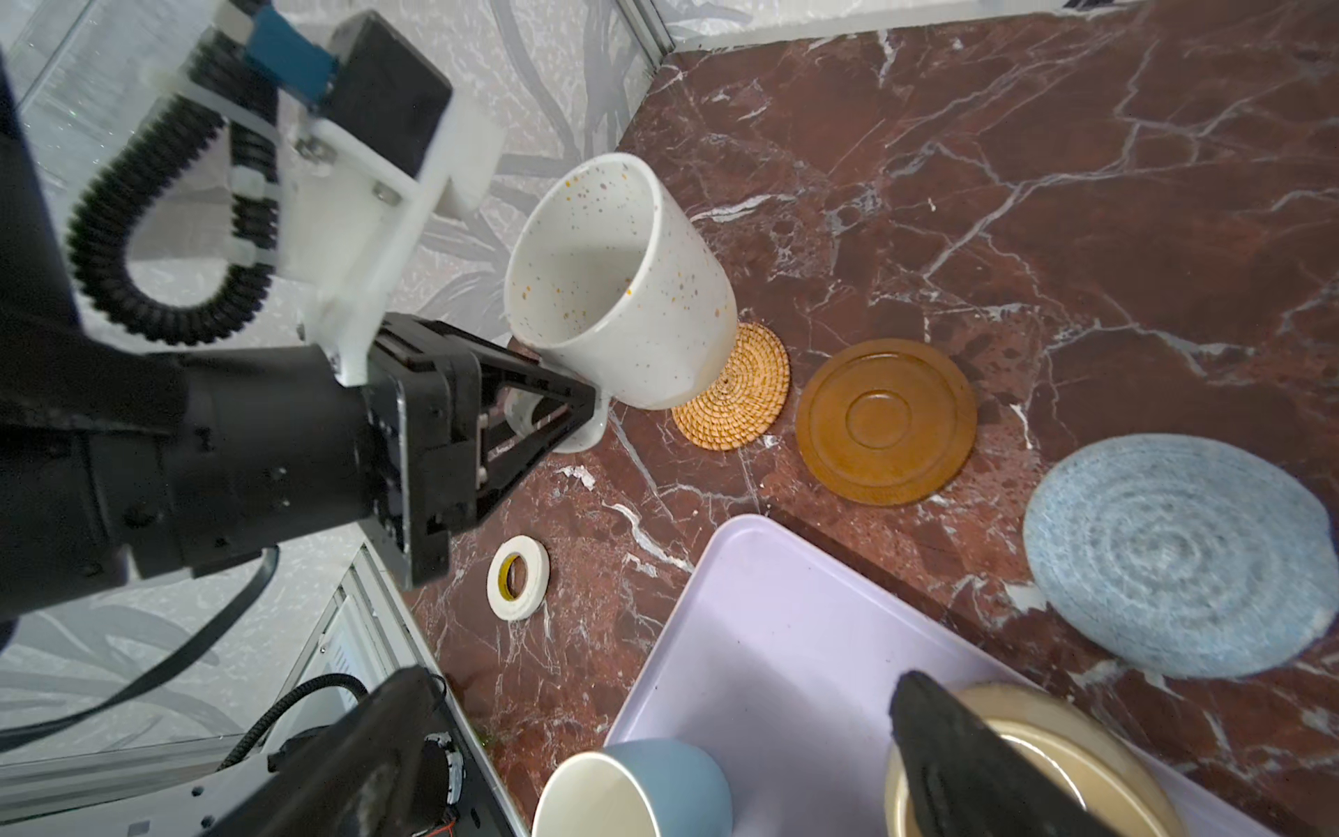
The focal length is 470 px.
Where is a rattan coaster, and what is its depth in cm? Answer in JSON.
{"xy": [727, 416], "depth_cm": 38.4}
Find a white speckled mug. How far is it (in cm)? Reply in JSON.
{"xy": [644, 294], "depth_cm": 18.5}
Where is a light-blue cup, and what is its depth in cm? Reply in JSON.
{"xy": [676, 777], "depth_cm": 25.7}
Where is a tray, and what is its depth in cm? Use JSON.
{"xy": [783, 652], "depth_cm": 30.9}
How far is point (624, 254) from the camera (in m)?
0.258
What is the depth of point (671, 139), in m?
0.545
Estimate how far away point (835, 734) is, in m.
0.279
